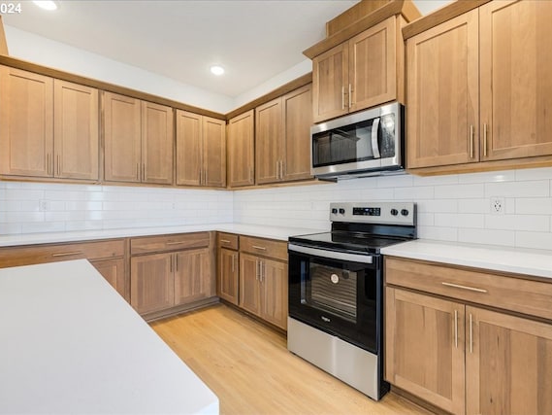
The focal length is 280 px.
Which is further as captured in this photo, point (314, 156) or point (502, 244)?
point (314, 156)

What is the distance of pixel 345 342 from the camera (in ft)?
6.11

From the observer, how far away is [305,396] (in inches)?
70.2

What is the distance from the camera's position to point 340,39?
2157 mm

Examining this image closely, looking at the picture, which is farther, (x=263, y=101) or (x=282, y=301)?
(x=263, y=101)

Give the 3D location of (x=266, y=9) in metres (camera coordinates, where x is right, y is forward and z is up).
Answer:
(-0.07, 2.24, 1.56)

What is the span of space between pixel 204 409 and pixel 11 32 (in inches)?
142

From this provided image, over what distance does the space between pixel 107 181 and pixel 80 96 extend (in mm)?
810

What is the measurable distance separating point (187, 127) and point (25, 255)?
6.43ft

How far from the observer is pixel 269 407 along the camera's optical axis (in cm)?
170

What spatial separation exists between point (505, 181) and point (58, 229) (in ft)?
12.2

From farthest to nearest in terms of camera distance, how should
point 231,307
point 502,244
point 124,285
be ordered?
point 231,307
point 124,285
point 502,244

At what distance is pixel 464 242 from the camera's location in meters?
1.87

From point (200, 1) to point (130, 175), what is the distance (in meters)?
1.75

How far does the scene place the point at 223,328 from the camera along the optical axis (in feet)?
9.01

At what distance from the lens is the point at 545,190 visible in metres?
1.57

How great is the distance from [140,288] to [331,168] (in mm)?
2142

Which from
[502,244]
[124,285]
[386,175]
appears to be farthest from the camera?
[124,285]

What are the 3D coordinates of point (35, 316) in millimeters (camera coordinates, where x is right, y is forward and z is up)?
(-632, 775, -286)

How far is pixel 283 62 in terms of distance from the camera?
3102 millimetres

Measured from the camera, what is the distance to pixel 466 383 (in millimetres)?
1403

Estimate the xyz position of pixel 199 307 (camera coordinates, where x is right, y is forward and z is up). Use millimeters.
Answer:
(-866, 3271, -1136)

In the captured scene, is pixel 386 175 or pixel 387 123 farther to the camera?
pixel 386 175
